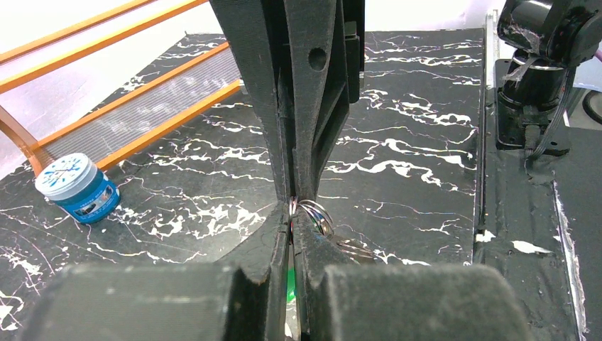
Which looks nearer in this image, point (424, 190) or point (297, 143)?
point (297, 143)

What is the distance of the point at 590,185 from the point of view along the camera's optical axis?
306 mm

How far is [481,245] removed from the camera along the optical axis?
11.40 inches

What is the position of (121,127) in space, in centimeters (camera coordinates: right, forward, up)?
(-30.5, 53.2, 8.0)

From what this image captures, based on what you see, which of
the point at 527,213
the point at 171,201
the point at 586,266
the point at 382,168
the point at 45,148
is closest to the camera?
the point at 586,266

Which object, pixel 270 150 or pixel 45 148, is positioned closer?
pixel 270 150

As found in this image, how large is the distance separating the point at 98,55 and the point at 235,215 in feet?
1.73

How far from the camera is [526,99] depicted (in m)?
0.38

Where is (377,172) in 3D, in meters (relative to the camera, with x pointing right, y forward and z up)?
(0.099, 0.372, 0.002)

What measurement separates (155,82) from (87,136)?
17.5 centimetres

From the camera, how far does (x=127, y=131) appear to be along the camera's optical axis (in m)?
0.53

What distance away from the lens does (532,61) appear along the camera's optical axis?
13.88 inches

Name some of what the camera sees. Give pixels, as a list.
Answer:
- keyring [316,212]

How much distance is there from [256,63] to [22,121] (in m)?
0.60

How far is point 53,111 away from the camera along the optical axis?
564 millimetres

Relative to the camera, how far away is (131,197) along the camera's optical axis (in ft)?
1.38

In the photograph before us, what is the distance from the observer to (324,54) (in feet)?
0.43

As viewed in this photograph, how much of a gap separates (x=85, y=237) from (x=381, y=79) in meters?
0.49
